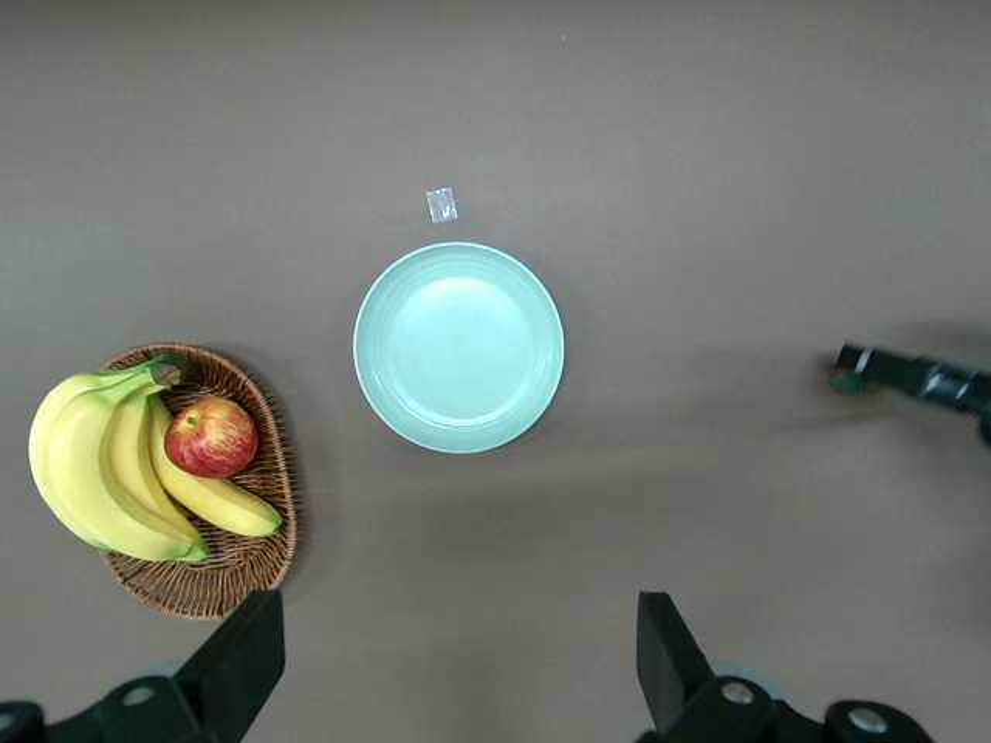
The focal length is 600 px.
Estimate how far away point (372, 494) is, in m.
0.608
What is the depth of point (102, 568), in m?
0.631
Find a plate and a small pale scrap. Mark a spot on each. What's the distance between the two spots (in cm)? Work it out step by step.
Plate: at (459, 333), depth ≈ 57.7 cm
Small pale scrap: at (442, 205), depth ≈ 56.3 cm
Offset across the image ≈ 12.1 cm
Depth offset = 57.7 − 56.3 = 1.4 cm
Distance = √(offset across the image² + depth offset²) = √(12.1² + 1.4²) = 12.2 cm
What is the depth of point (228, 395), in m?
0.590
